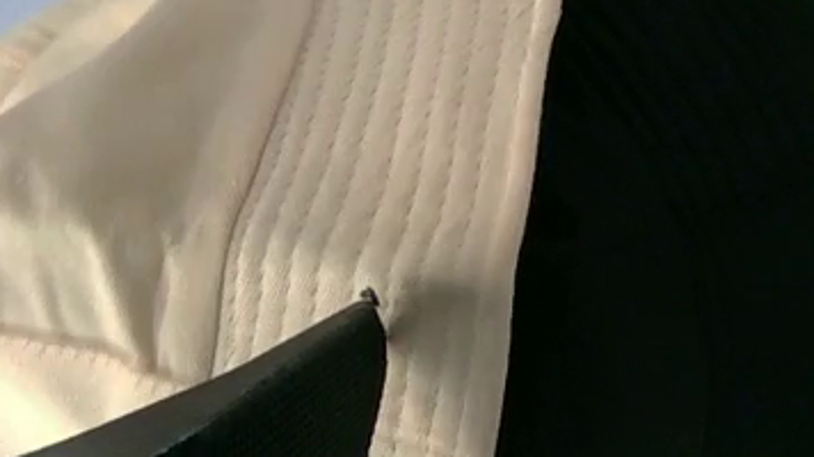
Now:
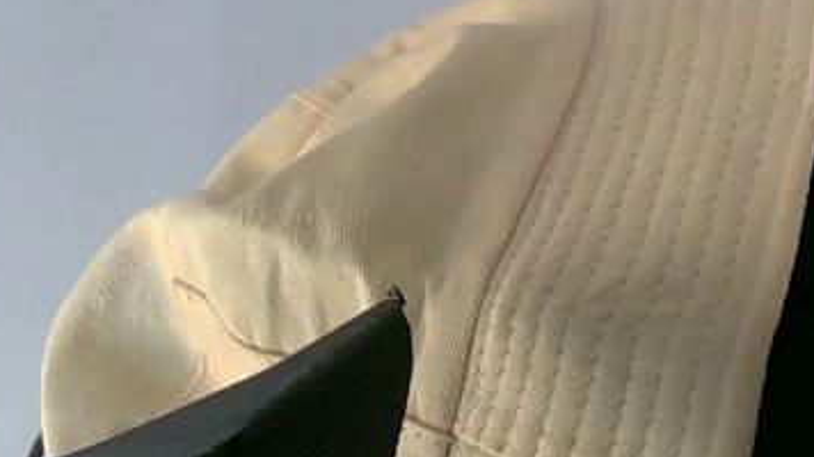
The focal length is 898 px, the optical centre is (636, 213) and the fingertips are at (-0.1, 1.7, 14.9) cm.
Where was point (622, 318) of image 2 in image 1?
[374, 251]
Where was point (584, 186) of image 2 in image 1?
[324, 124]
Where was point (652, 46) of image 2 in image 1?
out of view
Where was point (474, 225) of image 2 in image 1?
[211, 172]
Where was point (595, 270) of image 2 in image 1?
[343, 207]
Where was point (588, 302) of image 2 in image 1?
[339, 239]
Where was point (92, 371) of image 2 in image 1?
out of view
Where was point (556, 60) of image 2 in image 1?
out of view
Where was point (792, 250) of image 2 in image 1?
[530, 170]
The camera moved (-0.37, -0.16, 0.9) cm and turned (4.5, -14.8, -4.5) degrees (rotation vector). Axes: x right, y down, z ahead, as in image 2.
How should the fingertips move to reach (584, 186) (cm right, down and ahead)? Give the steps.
Same point in image 1: (324, 124)
Lens distortion: small, but there's too little parallax to triangulate reliably
Depth ~ 17.8 cm
Right of the camera = (x - centre x) * depth / focal length = (584 - 636) * 17.8 / 898 = -1.0 cm
Down from the camera = (y - centre y) * depth / focal length = (186 - 213) * 17.8 / 898 = -0.5 cm
Offset = (right, down, depth) - fingertips = (-1.0, -0.5, 17.8) - (-0.1, 1.7, 14.9) = (-0.9, -2.2, 2.9) cm
Between the fingers? no
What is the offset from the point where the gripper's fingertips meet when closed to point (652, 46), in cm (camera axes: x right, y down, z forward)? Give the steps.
Same point in image 1: out of view, so can't triangulate
Depth ~ 18.9 cm
Right of the camera = (x - centre x) * depth / focal length = (652 - 636) * 18.9 / 898 = 0.3 cm
Down from the camera = (y - centre y) * depth / focal length = (46 - 213) * 18.9 / 898 = -3.5 cm
Offset = (right, down, depth) - fingertips = (0.3, -3.5, 18.9) - (-0.1, 1.7, 14.9) = (0.4, -5.2, 4.0) cm
Between the fingers? no
